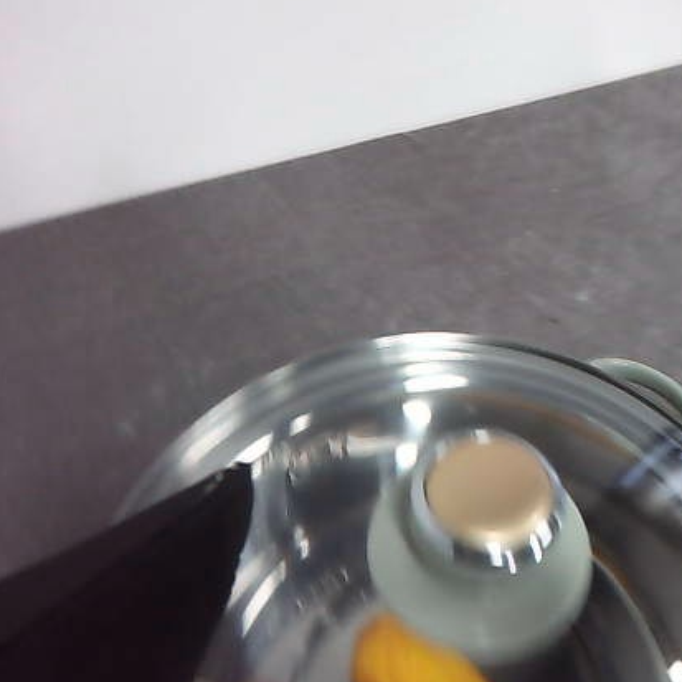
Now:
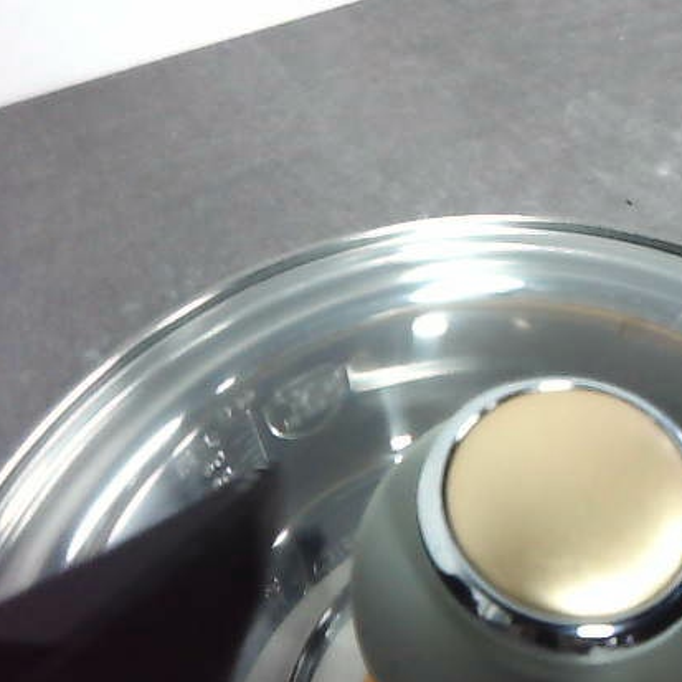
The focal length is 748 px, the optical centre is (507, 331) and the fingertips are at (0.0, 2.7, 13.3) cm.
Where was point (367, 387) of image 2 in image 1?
[362, 447]
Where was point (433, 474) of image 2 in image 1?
[419, 480]
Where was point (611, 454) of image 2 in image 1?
[512, 472]
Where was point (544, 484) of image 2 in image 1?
[477, 485]
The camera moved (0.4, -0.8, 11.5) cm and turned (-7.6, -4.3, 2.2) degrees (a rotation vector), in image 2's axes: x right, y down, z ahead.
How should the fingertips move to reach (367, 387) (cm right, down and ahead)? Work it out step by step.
In image 1: (362, 447)
Lens distortion: small
Without the rotation = (362, 447) rotated by (7.6, 4.3, -2.2) degrees = (424, 350)
Shift in x = 424 - 367 = 57 px
Pixels from centre = 424 - 507 = -83 px
Depth = (focal length * move right - pixels from centre * move ahead) / shift = (748 * 0.4 - (-83) * 11.5) / 57 = (299.2 - (-954.5)) / 57 = 1253.7 / 57 = 22.0 cm
Right of the camera = (x - centre x) * depth / focal length = (367 - 507) * 22.0 / 748 = -4.1 cm
Down from the camera = (y - centre y) * depth / focal length = (387 - 331) * 22.0 / 748 = 1.6 cm
Offset = (right, down, depth) - fingertips = (-4.1, 1.6, 22.0) - (0.0, 2.7, 13.3) = (-4.1, -1.1, 8.7) cm
If I closed now, would that point be between the fingertips? no
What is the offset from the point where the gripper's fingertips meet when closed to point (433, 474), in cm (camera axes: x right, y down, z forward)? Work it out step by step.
In image 1: (419, 480)
Lens distortion: small
Without the rotation = (419, 480) rotated by (7.6, 4.3, -2.2) degrees = (480, 380)
Shift in y = 380 - 474 = -94 px
Pixels from centre = 380 - 331 = 49 px
Depth = (focal length * move down - pixels from centre * move ahead) / shift = (748 * (-0.8) - 49 * 11.5) / (-94) = (-598.4 - 563.5) / (-94) = -1161.9 / (-94) = 12.4 cm
Right of the camera = (x - centre x) * depth / focal length = (433 - 507) * 12.4 / 748 = -1.2 cm
Down from the camera = (y - centre y) * depth / focal length = (474 - 331) * 12.4 / 748 = 2.4 cm
Offset = (right, down, depth) - fingertips = (-1.2, 2.4, 12.4) - (0.0, 2.7, 13.3) = (-1.2, -0.3, -0.9) cm
If I closed now, would that point be between the fingertips? yes
